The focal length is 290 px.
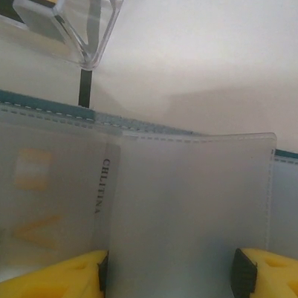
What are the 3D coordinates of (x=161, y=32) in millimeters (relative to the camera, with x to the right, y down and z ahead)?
(4, -39, 98)

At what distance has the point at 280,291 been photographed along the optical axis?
6.1 centimetres

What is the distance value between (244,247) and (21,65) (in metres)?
0.10

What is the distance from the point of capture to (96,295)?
3.06 inches

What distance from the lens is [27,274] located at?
0.247 ft

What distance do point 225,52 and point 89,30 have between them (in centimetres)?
4.4

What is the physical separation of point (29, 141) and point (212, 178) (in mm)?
56

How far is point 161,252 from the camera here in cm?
8.6

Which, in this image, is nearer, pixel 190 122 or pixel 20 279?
pixel 20 279

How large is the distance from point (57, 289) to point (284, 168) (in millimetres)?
73

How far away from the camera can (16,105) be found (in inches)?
3.66

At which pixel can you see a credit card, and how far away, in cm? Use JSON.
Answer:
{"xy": [29, 198], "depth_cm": 9.0}

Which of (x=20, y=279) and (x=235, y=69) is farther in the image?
(x=235, y=69)

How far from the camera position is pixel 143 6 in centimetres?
9.9

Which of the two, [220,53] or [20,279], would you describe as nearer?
[20,279]

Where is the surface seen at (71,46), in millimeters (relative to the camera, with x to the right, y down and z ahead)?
(-24, -32, 95)

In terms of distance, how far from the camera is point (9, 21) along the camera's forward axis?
9.6cm

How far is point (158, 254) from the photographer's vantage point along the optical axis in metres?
0.09
